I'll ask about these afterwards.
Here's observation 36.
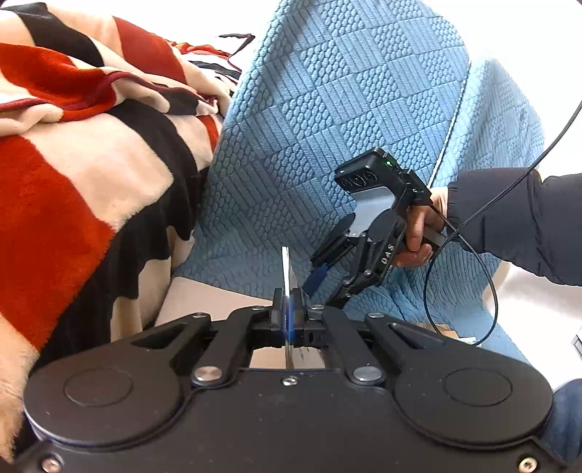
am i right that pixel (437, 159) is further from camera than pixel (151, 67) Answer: Yes
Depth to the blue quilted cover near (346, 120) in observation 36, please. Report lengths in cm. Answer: 39.0
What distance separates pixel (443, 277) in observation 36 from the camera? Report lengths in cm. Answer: 53.3
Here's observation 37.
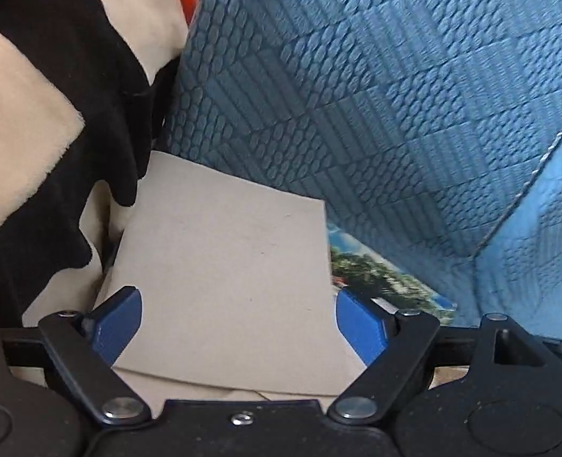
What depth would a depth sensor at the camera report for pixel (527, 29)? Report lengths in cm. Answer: 26.6
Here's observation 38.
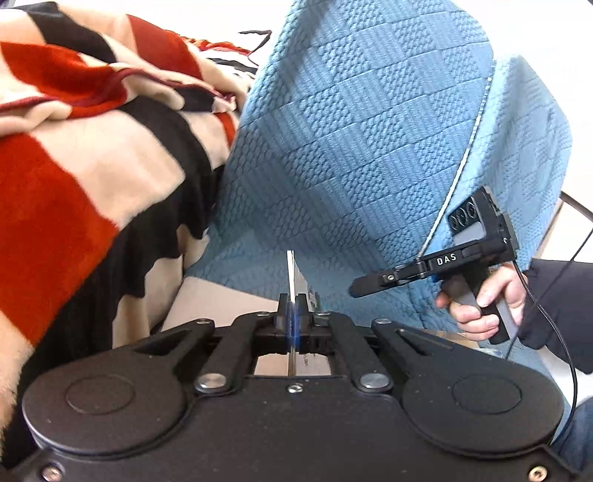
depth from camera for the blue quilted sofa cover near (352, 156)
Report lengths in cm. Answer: 39.7
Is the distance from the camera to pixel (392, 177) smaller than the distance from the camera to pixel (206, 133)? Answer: No
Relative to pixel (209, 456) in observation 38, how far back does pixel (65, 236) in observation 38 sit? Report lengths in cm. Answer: 7.0
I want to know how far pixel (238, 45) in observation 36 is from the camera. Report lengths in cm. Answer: 95.3
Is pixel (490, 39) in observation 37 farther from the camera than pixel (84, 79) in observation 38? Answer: Yes
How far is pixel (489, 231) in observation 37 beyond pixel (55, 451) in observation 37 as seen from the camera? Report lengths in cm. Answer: 36.1
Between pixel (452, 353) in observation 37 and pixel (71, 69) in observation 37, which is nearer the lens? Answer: pixel (452, 353) in observation 37
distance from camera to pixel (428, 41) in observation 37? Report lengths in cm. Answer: 28.4
